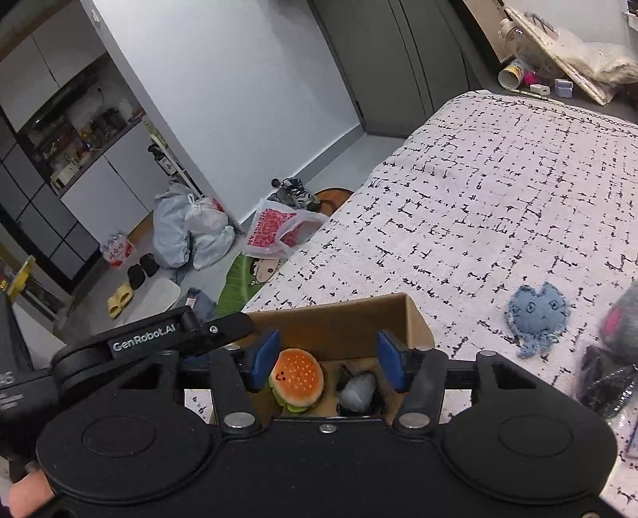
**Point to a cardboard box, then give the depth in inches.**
[359, 323], 9.2 in

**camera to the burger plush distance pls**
Approx. 10.2 in

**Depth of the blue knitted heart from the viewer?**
This image doesn't seem to have a blue knitted heart in it.

